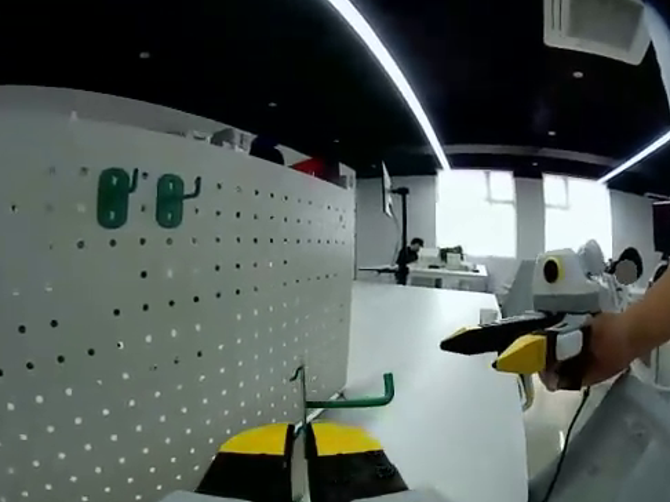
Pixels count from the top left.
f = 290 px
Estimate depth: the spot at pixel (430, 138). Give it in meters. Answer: about 3.856 m
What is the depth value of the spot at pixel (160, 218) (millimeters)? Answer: about 200 mm
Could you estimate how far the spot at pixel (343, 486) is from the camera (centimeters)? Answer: about 5.6 cm
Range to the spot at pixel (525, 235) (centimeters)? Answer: about 475.5 cm
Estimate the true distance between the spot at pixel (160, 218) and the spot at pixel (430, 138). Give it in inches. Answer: about 168.6 in
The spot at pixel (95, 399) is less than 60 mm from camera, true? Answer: no
